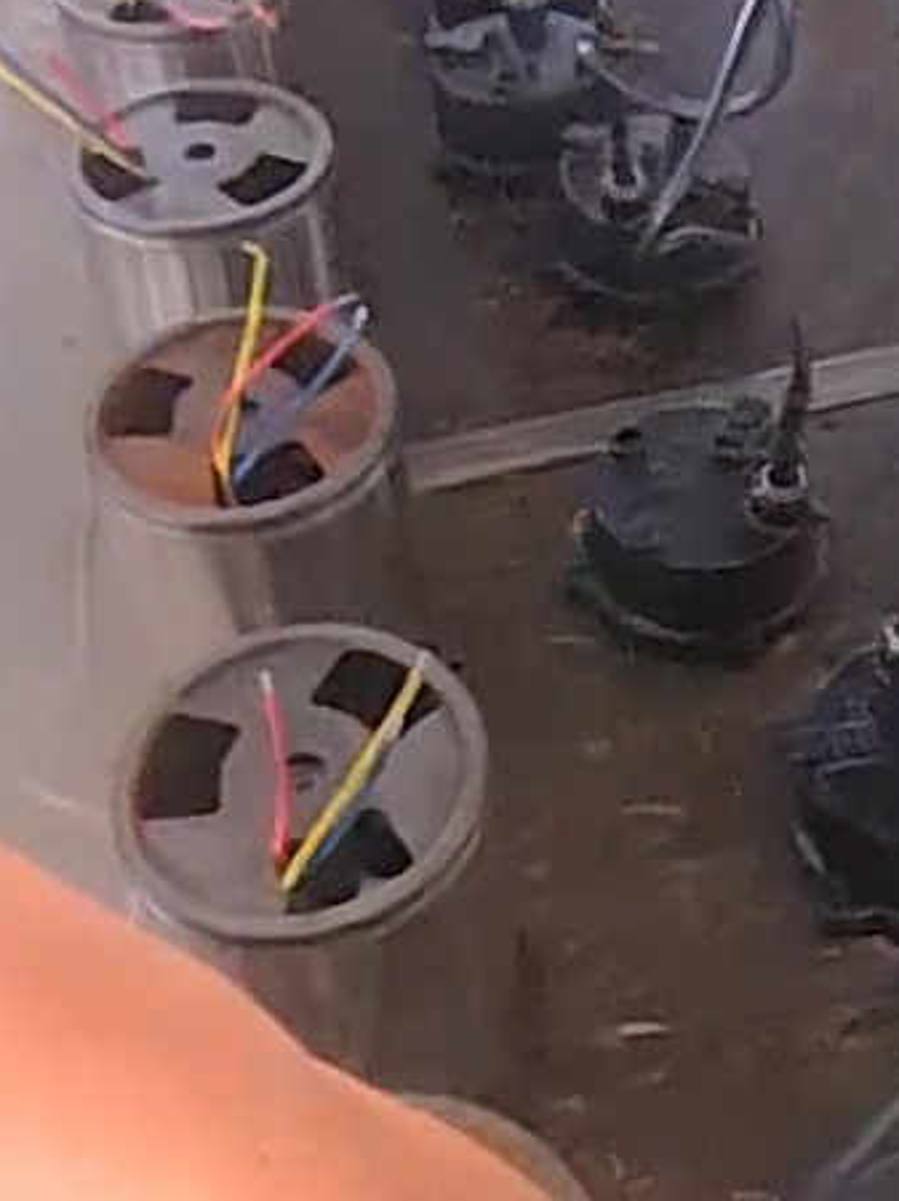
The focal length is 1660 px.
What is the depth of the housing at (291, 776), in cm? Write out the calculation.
Edge pixels: (114, 783), (487, 783)
True span ≈ 12.1 cm
Span in pixels = 487 − 114 = 373 px
Distance from the camera = focal length × true span ÷ span in pixels = 1660 × 12.1 ÷ 373 = 53.8 cm
